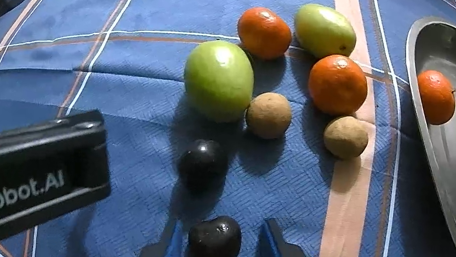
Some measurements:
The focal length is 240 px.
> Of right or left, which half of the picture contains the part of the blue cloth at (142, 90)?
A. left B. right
A. left
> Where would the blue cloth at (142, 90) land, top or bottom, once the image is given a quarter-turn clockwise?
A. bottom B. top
B. top
